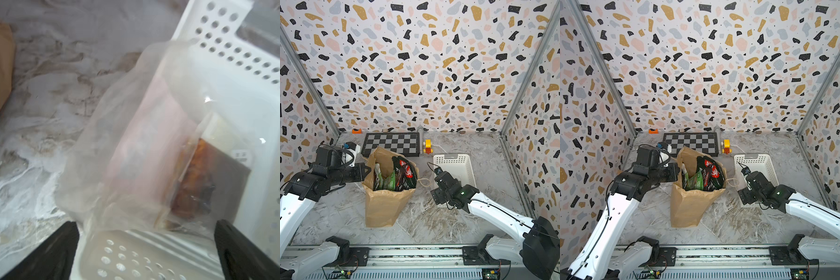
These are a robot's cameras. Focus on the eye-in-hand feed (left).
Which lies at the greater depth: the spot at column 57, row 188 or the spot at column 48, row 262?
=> The farther one is the spot at column 57, row 188.
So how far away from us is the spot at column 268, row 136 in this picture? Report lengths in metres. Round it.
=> Maybe 0.23m.
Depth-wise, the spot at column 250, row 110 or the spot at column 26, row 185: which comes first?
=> It looks like the spot at column 26, row 185 is nearer.
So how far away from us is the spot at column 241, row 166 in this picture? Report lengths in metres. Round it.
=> That's 0.18m.
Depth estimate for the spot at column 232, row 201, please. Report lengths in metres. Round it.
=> I'd say 0.18m.
